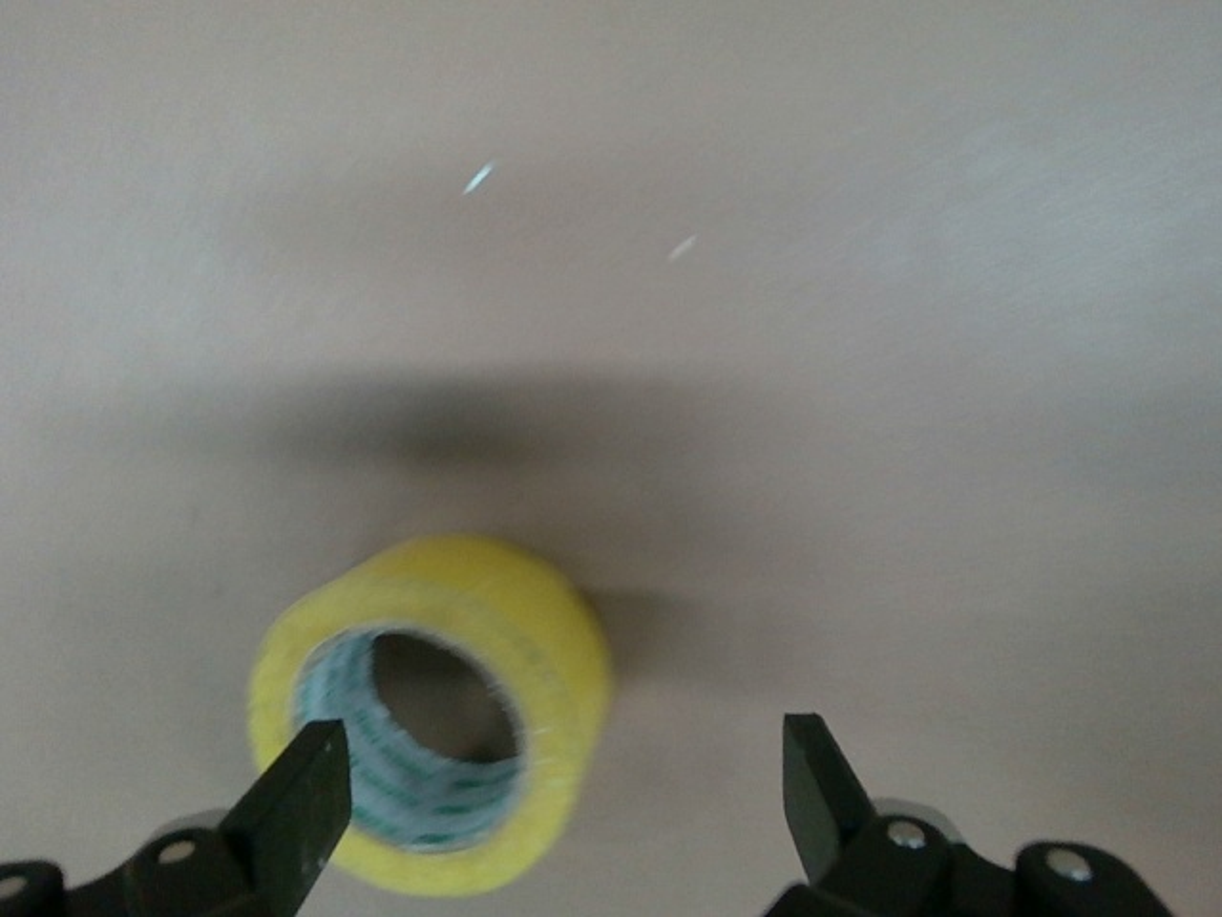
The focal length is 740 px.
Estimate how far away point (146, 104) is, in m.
0.24
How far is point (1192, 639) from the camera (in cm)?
20.4
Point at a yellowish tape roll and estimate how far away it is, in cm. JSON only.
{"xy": [443, 826], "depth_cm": 22.5}
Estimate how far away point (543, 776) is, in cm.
20.3
